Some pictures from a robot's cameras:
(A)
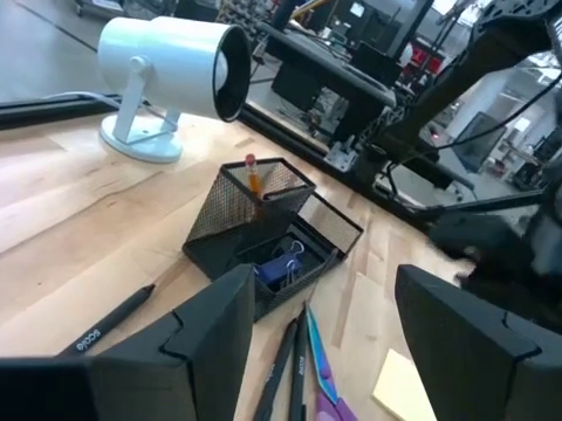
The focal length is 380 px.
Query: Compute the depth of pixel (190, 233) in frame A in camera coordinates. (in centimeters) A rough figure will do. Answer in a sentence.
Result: The camera depth at pixel (190, 233) in frame A is 37 cm.
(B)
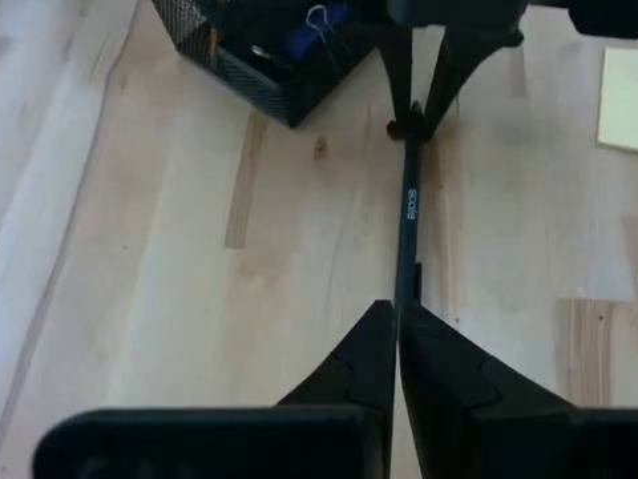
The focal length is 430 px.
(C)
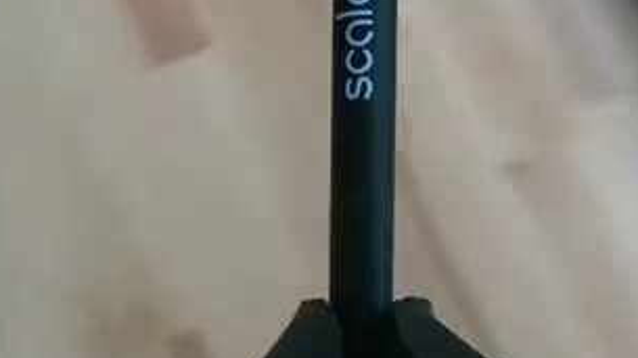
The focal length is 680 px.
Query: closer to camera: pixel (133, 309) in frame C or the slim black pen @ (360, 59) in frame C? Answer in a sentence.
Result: Between pixel (133, 309) in frame C and the slim black pen @ (360, 59) in frame C, the lens is nearest to the slim black pen @ (360, 59) in frame C.
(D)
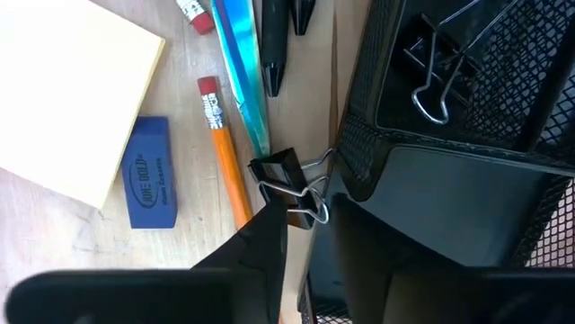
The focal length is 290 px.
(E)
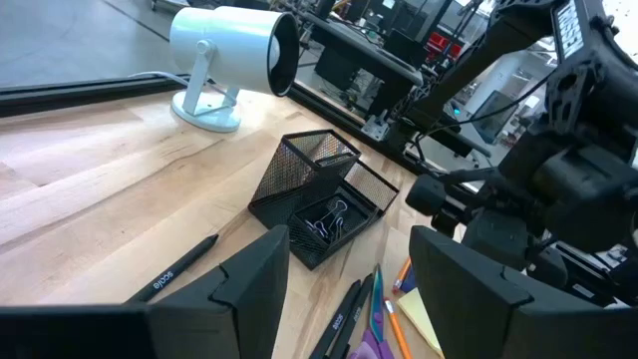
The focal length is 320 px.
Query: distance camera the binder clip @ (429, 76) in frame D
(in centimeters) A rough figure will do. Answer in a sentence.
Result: From where the picture was taken, the binder clip @ (429, 76) in frame D is about 11 cm away.
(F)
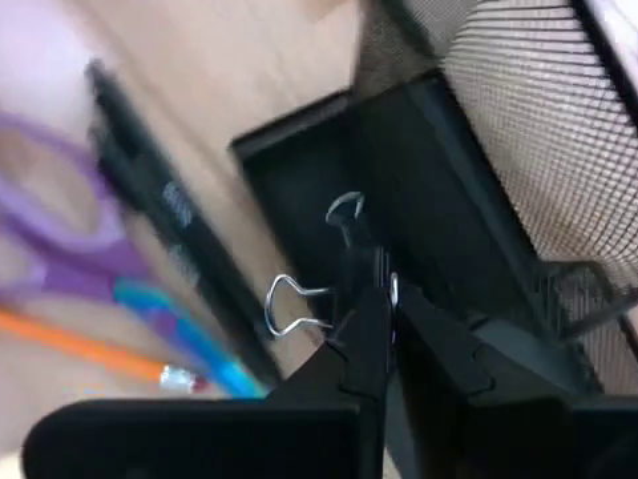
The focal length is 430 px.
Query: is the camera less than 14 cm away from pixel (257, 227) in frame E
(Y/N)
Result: N
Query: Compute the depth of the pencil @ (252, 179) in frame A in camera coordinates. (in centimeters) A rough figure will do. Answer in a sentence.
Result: Along the camera's viewing axis, the pencil @ (252, 179) in frame A is 35 cm out.
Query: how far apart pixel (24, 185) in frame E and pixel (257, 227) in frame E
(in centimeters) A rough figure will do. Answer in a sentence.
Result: The Euclidean distance from pixel (24, 185) in frame E to pixel (257, 227) in frame E measures 20 cm.
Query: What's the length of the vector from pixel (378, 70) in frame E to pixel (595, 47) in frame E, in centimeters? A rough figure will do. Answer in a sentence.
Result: The Euclidean distance from pixel (378, 70) in frame E to pixel (595, 47) in frame E measures 76 cm.
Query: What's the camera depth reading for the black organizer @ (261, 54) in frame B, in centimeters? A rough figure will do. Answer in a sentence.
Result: The range from the camera to the black organizer @ (261, 54) in frame B is 26 cm.
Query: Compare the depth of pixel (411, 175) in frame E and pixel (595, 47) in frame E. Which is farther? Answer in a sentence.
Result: From the camera's viewpoint, the farther of pixel (411, 175) in frame E and pixel (595, 47) in frame E is pixel (411, 175) in frame E.
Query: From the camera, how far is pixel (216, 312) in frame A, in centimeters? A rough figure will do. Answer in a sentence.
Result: Pixel (216, 312) in frame A has a depth from the camera of 7 cm.
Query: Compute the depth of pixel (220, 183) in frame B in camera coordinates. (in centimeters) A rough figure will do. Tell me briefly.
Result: Pixel (220, 183) in frame B sits 27 cm from the camera.
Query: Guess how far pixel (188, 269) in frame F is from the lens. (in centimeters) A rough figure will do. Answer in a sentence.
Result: Along the camera's viewing axis, pixel (188, 269) in frame F is 21 cm out.
